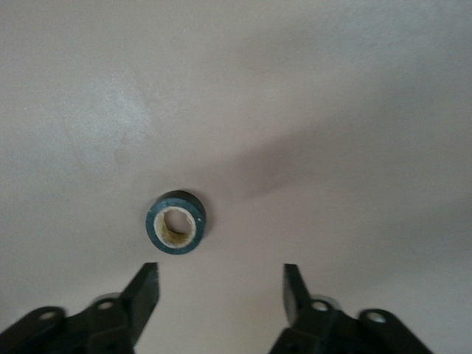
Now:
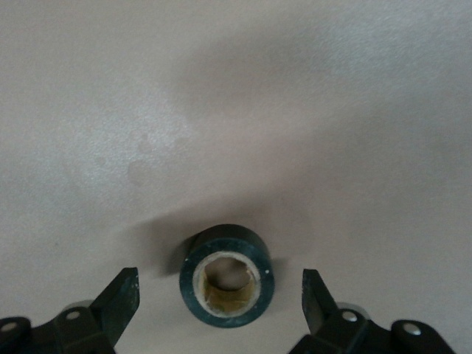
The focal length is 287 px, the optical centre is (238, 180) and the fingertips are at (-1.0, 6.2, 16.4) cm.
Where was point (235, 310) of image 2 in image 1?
[180, 243]
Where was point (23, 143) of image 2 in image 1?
[44, 133]
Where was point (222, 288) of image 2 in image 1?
[172, 228]
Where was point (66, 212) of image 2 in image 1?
[74, 179]
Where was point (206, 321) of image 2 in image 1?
[162, 250]
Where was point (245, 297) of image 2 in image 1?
[186, 235]
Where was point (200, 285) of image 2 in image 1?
[158, 226]
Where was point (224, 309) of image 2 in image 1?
[174, 242]
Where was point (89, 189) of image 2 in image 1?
[89, 166]
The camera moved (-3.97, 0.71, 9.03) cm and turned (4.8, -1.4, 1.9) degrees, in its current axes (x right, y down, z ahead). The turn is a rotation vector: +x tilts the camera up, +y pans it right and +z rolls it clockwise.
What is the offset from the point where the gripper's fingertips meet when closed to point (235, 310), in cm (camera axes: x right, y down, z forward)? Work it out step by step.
In image 1: (180, 243)
Lens distortion: small
Without the rotation = (180, 243) rotated by (-4.8, 1.4, -1.9) degrees = (189, 270)
Shift in x = 189 − 235 = -46 px
Pixels from centre = 189 − 238 = -49 px
Depth = (focal length × move right − pixels from centre × move ahead) ÷ shift = (287 × (-3.97) − (-49) × 9.03) ÷ (-46) = (-1139.39 − (-442.47)) ÷ (-46) = -696.92 ÷ (-46) = 15.2 cm
Right of the camera = (x − centre x) × depth ÷ focal length = (235 − 238) × 15.2 ÷ 287 = -0.2 cm
Down from the camera = (y − centre y) × depth ÷ focal length = (310 − 180) × 15.2 ÷ 287 = 6.9 cm
From the fingertips = (right, down, depth) − fingertips = (-0.2, 6.9, 15.2) − (-1.0, 6.2, 16.4) = (0.8, 0.7, -1.2) cm
Is that point where the fingertips would close? yes
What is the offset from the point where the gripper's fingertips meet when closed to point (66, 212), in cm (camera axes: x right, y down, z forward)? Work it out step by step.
In image 1: (74, 179)
Lens distortion: small
Without the rotation = (74, 179) rotated by (-4.8, 1.4, -1.9) degrees = (83, 208)
Shift in x = 83 − 66 = 17 px
Pixels from centre = 83 − 238 = -155 px
Depth = (focal length × move right − pixels from centre × move ahead) ÷ shift = (287 × (-3.97) − (-155) × 9.03) ÷ 17 = (-1139.39 − (-1399.65)) ÷ 17 = 260.26 ÷ 17 = 15.3 cm
Right of the camera = (x − centre x) × depth ÷ focal length = (66 − 238) × 15.3 ÷ 287 = -9.2 cm
Down from the camera = (y − centre y) × depth ÷ focal length = (212 − 180) × 15.3 ÷ 287 = 1.7 cm
From the fingertips = (right, down, depth) − fingertips = (-9.2, 1.7, 15.3) − (-1.0, 6.2, 16.4) = (-8.2, -4.5, -1.1) cm
Is that point where the fingertips would close? no
